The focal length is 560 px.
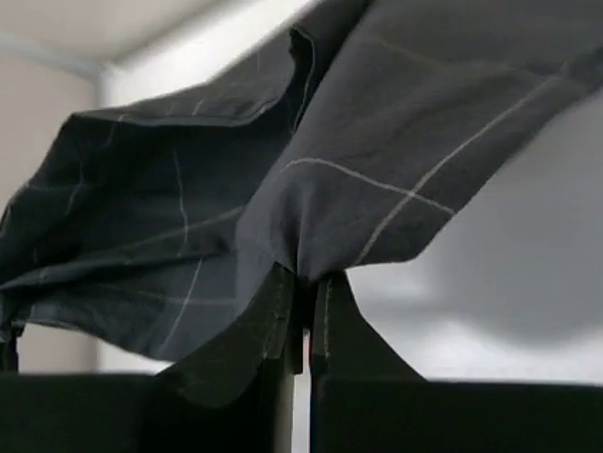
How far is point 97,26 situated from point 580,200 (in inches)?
27.71

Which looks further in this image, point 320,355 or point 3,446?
point 320,355

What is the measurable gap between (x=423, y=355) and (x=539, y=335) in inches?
4.25

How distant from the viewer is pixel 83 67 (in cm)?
94.8

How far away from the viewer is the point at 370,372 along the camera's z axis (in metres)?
0.079

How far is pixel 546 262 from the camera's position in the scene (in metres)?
0.440

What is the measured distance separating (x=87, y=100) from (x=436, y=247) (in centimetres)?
70.5

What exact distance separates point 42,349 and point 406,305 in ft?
1.958

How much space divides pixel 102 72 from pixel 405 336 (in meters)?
0.712

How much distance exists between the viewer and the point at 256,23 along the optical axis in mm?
698

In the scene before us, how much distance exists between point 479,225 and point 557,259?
73 mm

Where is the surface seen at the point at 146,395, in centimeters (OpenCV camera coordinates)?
(-0.9, 1.0, 3.5)

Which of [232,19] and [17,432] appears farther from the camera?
[232,19]

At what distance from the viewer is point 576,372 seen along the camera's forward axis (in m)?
0.420

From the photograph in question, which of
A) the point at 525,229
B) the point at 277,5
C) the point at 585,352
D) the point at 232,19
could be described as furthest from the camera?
the point at 232,19

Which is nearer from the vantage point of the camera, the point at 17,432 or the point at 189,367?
the point at 17,432

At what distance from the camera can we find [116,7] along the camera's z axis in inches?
30.25

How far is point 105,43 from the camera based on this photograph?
87.4 centimetres

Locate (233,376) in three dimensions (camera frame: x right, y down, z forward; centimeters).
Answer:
(-0.9, 2.0, 7.8)

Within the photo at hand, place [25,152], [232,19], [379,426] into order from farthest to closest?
[25,152], [232,19], [379,426]

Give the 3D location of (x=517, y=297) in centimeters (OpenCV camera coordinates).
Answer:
(17.8, 5.9, 45.3)

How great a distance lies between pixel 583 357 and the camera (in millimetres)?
418

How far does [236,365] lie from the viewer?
8.3cm
